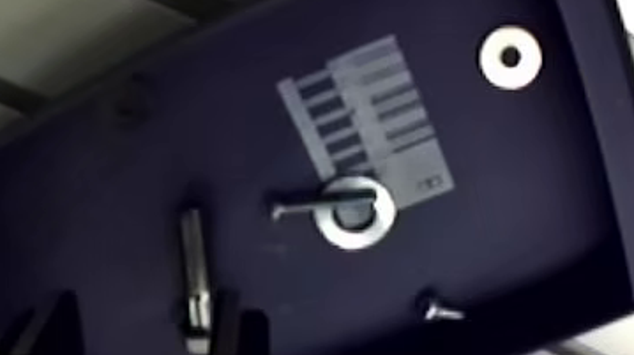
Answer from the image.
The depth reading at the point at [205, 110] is 194 mm.
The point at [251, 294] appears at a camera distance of 217 mm.
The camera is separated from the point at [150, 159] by 200 mm.
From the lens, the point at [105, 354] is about 229 mm away.
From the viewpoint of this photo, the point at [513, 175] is 200 mm away.
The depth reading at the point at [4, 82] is 201 mm.
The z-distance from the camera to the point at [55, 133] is 197 mm.
